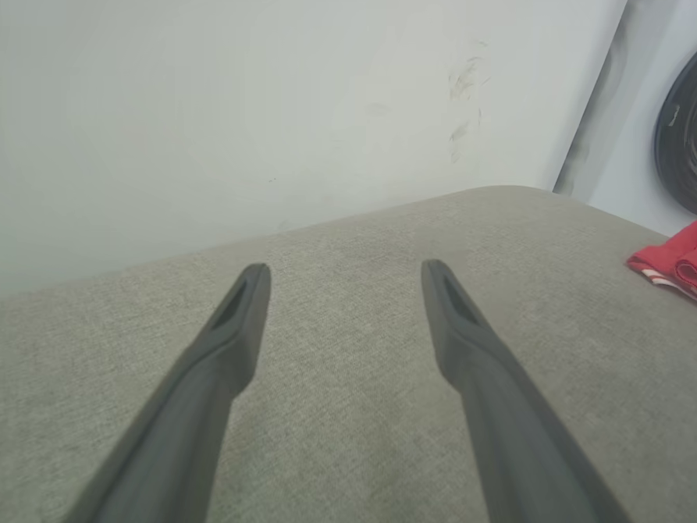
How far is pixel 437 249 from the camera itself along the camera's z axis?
1.005 ft

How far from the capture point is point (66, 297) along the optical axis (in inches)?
9.23

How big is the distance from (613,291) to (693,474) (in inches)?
5.85

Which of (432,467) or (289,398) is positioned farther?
(289,398)

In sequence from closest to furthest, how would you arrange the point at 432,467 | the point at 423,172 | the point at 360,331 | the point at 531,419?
the point at 531,419 < the point at 432,467 < the point at 360,331 < the point at 423,172

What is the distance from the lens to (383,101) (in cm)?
53.4

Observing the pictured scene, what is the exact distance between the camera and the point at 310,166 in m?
0.51

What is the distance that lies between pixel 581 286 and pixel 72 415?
1.017 feet

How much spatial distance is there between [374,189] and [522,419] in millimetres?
562

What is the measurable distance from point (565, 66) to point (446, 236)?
27.07 inches

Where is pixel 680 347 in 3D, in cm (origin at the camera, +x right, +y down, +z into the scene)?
(20.5, 5.4, 22.5)

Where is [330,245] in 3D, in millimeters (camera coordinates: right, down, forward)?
(-14, -13, 305)

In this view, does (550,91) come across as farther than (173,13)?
Yes

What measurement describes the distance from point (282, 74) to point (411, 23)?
0.677 feet

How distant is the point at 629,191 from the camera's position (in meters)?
0.91

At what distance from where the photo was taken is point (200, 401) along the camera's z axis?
64 mm

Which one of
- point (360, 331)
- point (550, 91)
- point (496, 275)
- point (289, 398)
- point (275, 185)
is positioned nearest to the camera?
point (289, 398)

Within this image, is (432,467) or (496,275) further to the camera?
(496,275)

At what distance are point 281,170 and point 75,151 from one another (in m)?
0.22

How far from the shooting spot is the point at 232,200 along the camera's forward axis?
0.47m

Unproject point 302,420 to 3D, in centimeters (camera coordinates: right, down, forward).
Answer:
(-1.9, 6.6, 16.3)

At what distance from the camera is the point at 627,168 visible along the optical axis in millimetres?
876

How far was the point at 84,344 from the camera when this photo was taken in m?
0.20
